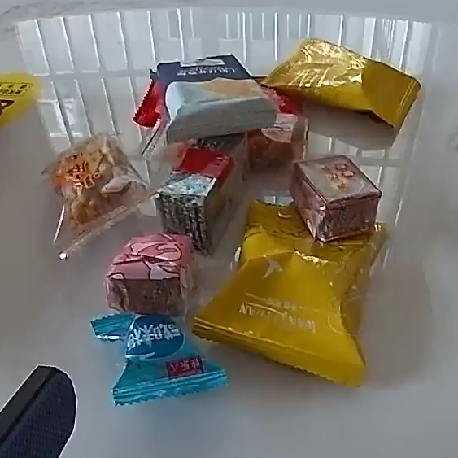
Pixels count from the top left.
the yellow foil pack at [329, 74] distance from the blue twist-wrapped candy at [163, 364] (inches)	9.1
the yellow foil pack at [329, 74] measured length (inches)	3.9
